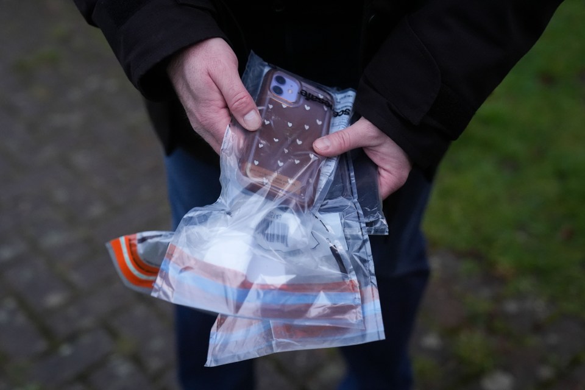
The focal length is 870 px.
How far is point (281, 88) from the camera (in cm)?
102.1
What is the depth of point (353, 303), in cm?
92.5
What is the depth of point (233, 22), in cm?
103.6
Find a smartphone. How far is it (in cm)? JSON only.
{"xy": [287, 138], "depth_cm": 100.1}
